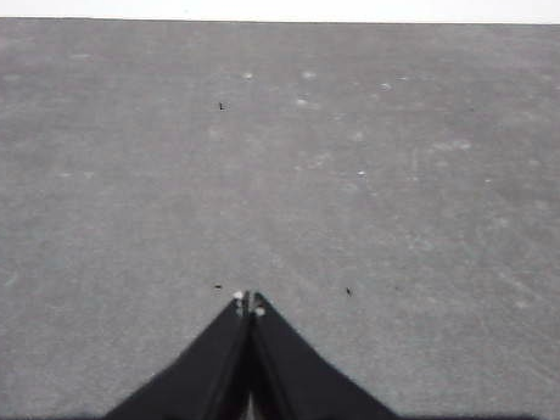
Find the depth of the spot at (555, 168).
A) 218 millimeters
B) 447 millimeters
B
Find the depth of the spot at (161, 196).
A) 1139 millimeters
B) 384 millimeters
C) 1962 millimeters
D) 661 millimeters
B
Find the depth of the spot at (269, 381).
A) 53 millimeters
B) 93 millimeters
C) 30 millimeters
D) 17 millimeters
B
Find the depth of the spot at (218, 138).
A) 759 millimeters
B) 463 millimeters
B
